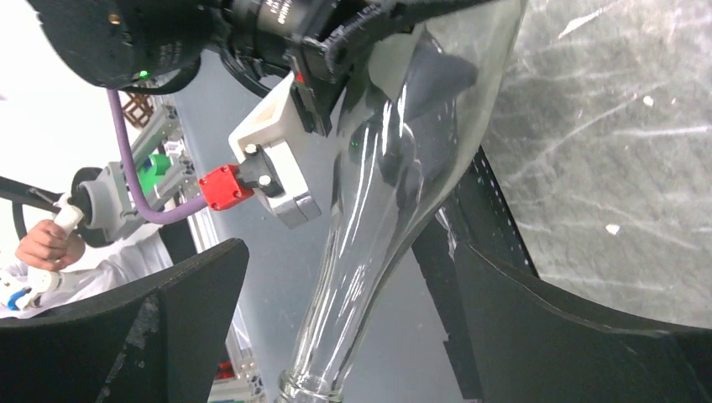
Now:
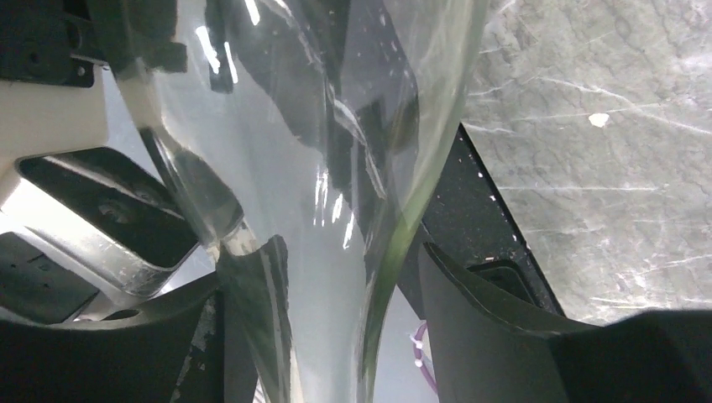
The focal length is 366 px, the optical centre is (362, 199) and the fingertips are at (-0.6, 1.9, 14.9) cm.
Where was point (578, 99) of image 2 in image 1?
[597, 213]
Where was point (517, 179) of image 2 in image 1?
[555, 269]
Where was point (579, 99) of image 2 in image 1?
[598, 213]
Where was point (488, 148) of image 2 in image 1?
[533, 241]
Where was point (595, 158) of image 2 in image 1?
[613, 258]
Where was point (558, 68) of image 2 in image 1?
[582, 191]
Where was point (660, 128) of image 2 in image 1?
[658, 240]
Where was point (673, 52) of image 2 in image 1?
[658, 189]
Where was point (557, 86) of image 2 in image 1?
[581, 202]
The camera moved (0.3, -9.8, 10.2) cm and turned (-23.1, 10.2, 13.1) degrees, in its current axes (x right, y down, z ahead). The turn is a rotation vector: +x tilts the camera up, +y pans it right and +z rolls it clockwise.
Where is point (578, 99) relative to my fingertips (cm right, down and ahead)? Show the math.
Same point in image 1: (597, 213)
Lens distortion: small
Corrected for the turn = (597, 213) rotated by (23.1, -10.2, -13.1) degrees = (511, 18)
Shift in y = 18 - 99 = -81 px
Pixels from centre = 18 - 199 = -181 px
Depth = (focal length · move down - pixels from centre · move ahead) / shift = (366 · (-9.8) - (-181) · 10.2) / (-81) = (-3586.8 - (-1846.2)) / (-81) = -1740.6 / (-81) = 21.5 cm
Right of the camera ≈ 12.9 cm
Down from the camera ≈ -6.0 cm
Offset = (right, down, depth) - fingertips = (12.9, -6.0, 21.5) - (-0.6, 1.9, 14.9) = (13.5, -7.9, 6.6) cm
If I closed now, would that point be between the fingertips? no
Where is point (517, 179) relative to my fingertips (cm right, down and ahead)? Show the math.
Same point in image 1: (555, 269)
Lens distortion: small
Corrected for the turn = (555, 269) rotated by (23.1, -10.2, -13.1) degrees = (475, 84)
Shift in y = 84 - 179 = -95 px
Pixels from centre = 84 - 199 = -115 px
Depth = (focal length · move down - pixels from centre · move ahead) / shift = (366 · (-9.8) - (-115) · 10.2) / (-95) = (-3586.8 - (-1173)) / (-95) = -2413.8 / (-95) = 25.4 cm
Right of the camera = (x - centre x) · depth / focal length = (517 - 362) · 25.4 / 366 = 10.8 cm
Down from the camera = (y - centre y) · depth / focal length = (179 - 199) · 25.4 / 366 = -1.4 cm
Offset = (right, down, depth) - fingertips = (10.8, -1.4, 25.4) - (-0.6, 1.9, 14.9) = (11.4, -3.3, 10.5) cm
If I closed now, would that point be between the fingertips? no
